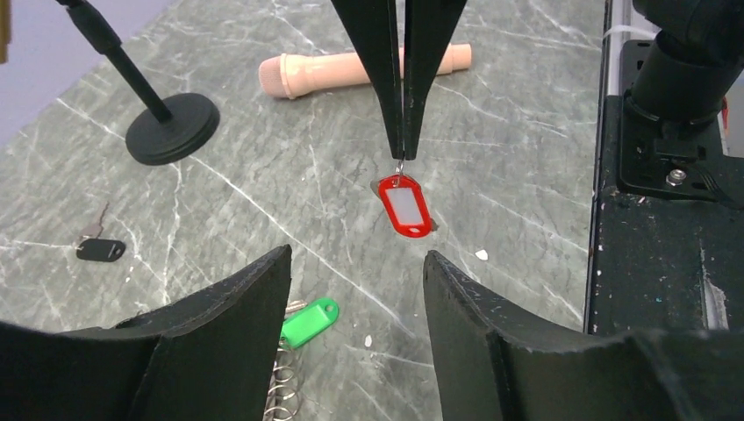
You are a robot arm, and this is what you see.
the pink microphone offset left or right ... 0.082 m left
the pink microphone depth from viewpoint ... 0.413 m
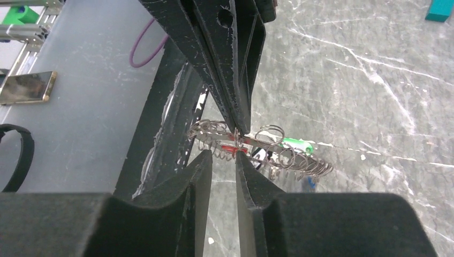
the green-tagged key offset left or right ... 0.113 m right
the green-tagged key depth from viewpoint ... 0.340 m
